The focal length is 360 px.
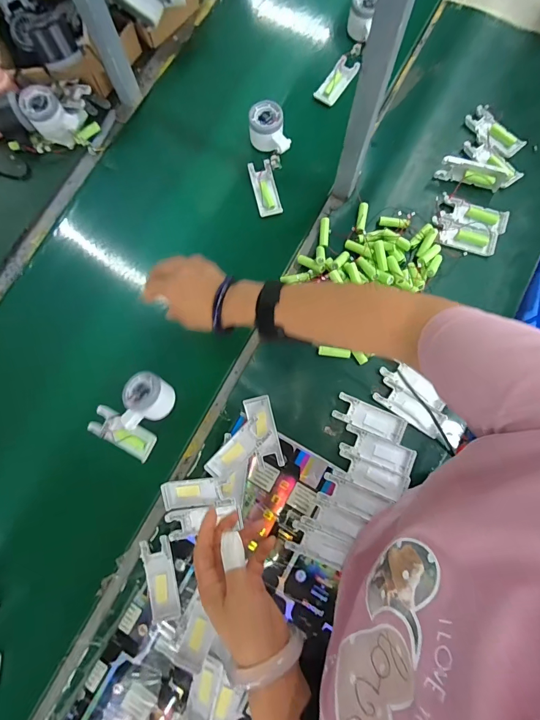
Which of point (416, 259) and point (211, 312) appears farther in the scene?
point (416, 259)

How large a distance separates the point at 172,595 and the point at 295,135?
31.75 inches

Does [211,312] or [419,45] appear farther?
[419,45]

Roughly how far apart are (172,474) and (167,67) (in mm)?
772

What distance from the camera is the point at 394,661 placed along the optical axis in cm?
22.9

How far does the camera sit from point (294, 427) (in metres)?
0.54

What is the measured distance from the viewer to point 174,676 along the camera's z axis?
0.49m

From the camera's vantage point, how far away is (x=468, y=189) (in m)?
0.62

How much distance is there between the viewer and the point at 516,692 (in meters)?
0.16

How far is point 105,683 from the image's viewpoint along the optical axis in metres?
0.48

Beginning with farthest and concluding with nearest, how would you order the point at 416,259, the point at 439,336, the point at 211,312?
the point at 416,259
the point at 211,312
the point at 439,336

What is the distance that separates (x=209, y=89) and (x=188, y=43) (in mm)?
143

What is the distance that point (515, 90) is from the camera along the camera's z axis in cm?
66.4

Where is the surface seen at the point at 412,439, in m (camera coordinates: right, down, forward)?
(0.212, 0.118, 0.529)

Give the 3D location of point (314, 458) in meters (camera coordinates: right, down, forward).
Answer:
(0.066, 0.148, 0.532)

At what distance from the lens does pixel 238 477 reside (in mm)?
528

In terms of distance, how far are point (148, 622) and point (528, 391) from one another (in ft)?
1.82

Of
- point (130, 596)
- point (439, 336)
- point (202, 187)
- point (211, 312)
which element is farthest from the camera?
point (202, 187)

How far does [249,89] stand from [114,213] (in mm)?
348

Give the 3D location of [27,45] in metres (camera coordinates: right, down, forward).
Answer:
(-0.386, -0.501, 0.568)

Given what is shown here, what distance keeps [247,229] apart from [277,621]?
0.56m

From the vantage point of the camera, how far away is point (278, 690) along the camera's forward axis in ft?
0.98

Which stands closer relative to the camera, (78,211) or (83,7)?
(83,7)
